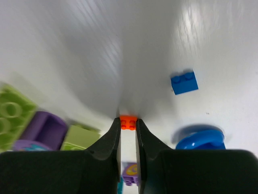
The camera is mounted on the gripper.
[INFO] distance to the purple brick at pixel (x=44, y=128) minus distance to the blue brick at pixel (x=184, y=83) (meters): 0.042
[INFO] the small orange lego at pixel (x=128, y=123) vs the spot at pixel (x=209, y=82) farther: small orange lego at pixel (x=128, y=123)
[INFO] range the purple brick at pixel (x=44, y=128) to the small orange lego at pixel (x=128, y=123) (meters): 0.078
